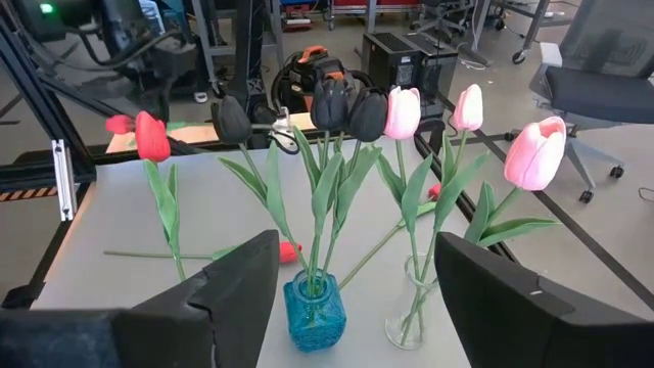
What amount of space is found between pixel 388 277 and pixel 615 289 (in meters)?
1.528

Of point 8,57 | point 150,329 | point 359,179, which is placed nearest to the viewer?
point 150,329

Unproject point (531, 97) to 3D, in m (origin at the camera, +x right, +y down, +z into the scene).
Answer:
(1.732, -0.752, 2.780)

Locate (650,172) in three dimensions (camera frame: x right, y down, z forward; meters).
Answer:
(2.042, -0.087, 2.068)

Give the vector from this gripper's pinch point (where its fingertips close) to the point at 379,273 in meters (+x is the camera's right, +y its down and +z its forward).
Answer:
(0.070, 0.120, 0.412)

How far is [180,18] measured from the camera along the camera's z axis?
2290 mm

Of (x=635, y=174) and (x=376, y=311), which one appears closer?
(x=376, y=311)

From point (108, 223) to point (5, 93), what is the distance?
317.2cm

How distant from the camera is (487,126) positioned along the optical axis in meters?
2.441

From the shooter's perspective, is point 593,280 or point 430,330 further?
point 593,280

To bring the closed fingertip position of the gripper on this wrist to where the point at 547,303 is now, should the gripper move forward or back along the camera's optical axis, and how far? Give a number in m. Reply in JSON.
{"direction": "back", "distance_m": 0.048}

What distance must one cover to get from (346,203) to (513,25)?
15.067ft

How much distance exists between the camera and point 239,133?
0.308 meters

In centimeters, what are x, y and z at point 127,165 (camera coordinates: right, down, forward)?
(-44.1, -4.6, 71.6)

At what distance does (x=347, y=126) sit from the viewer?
28.8 cm

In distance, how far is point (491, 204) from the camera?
0.853 ft

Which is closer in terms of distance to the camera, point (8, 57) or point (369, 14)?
point (8, 57)

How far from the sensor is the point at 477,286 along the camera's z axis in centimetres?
8.0

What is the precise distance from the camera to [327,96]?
0.278 metres

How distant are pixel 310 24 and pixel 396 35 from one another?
1.824 m

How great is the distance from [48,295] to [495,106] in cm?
290.6

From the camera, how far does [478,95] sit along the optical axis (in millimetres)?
341

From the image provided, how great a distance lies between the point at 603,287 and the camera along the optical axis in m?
1.448

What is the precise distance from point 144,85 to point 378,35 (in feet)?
7.537

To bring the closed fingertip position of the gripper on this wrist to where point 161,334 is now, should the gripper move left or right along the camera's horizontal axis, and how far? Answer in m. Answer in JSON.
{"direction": "left", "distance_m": 0.033}

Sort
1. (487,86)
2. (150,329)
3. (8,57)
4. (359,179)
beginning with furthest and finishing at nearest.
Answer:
(487,86), (8,57), (359,179), (150,329)

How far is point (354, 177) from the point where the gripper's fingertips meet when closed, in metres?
0.200
